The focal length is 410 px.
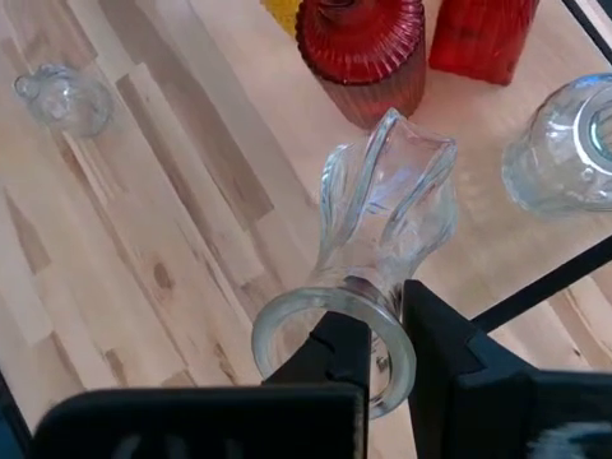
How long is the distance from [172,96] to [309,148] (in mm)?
265

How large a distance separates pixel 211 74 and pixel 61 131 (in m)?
0.201

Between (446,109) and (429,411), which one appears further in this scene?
(446,109)

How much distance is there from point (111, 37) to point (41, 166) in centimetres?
17.5

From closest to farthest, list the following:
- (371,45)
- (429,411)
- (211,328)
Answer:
(429,411), (371,45), (211,328)

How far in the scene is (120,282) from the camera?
19.42 inches

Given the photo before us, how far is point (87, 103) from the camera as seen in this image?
48.5cm

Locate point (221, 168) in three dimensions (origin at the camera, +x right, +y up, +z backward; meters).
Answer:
(-0.090, 0.066, -0.460)

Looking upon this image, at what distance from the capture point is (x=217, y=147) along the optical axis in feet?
1.515

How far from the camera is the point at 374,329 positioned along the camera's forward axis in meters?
0.081

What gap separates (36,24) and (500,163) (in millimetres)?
568

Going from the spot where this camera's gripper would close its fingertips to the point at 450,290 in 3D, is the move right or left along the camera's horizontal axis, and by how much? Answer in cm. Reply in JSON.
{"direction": "right", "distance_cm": 7.1}

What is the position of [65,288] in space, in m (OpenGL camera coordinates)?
(-0.282, -0.070, -0.514)

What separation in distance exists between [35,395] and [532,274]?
0.569 m

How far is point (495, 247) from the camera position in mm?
245

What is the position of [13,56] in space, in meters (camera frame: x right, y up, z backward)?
(-0.357, 0.212, -0.539)

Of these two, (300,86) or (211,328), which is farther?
(211,328)

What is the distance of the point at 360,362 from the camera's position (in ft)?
0.212

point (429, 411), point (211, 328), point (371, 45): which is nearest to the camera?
point (429, 411)

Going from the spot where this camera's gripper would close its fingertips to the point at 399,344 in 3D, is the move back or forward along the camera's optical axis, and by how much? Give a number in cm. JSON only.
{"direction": "back", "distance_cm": 2.4}

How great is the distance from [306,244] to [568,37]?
0.933 ft

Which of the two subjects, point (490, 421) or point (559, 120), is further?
point (559, 120)

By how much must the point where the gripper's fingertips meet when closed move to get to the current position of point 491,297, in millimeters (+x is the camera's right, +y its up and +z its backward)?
(94, -23, -138)

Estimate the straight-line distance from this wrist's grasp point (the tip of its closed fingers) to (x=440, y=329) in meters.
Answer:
0.033

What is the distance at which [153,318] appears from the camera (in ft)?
1.577

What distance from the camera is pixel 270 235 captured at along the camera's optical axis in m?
0.444

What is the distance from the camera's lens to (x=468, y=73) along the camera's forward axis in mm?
243
